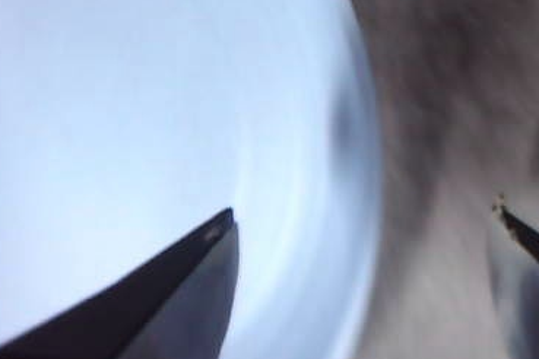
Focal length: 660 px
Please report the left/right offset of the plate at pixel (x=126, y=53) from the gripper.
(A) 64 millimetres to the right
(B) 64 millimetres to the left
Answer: (B) 64 millimetres to the left
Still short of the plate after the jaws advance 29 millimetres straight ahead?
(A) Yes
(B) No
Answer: (A) Yes
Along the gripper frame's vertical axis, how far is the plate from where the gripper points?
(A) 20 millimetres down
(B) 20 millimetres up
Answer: (B) 20 millimetres up
